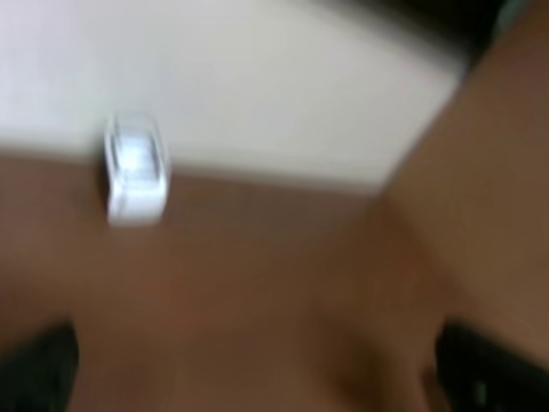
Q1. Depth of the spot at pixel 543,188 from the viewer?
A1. Somewhere near 33.0 inches.

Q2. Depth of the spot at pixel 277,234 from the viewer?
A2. Somewhere near 27.8 inches.

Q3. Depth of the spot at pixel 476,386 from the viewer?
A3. Somewhere near 3.2 inches.

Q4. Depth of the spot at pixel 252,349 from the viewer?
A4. Somewhere near 20.0 inches.

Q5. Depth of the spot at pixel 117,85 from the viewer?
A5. Somewhere near 22.2 inches.

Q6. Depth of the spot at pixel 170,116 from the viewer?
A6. Somewhere near 25.8 inches.

